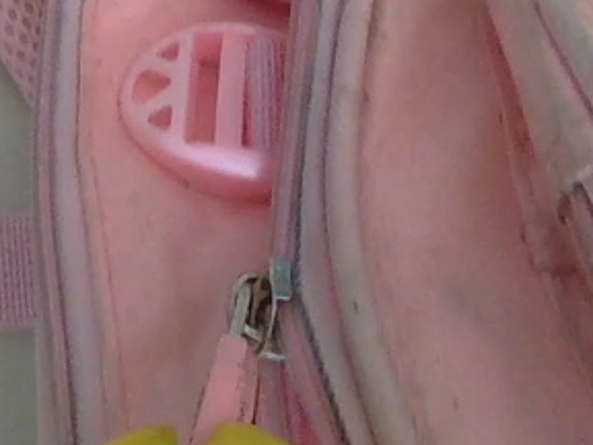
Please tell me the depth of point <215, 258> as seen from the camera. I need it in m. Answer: about 0.127 m
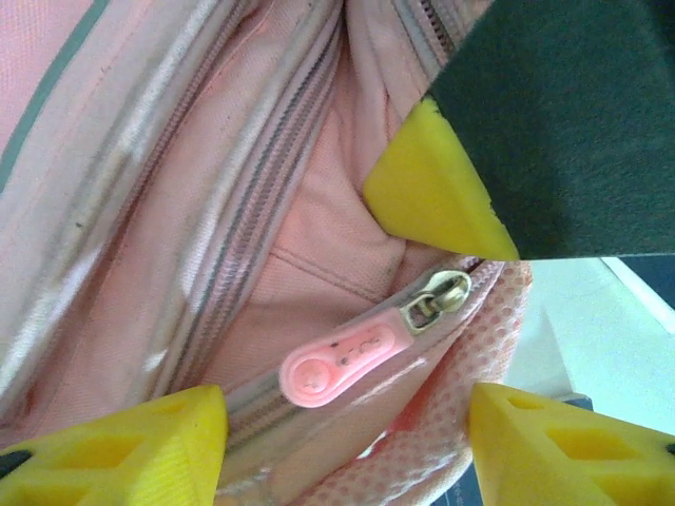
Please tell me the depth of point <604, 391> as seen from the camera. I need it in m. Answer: about 0.312 m
